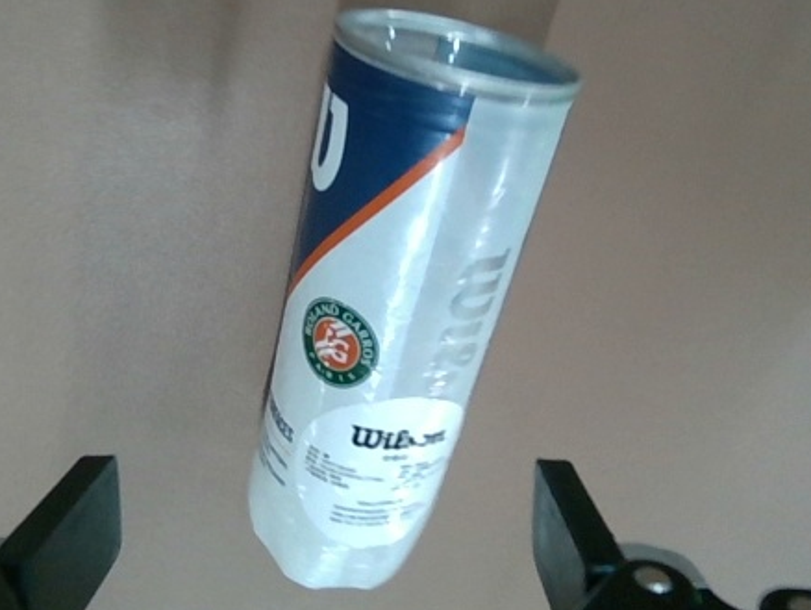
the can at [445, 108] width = 6.6 centimetres
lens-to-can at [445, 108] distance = 18.6 centimetres
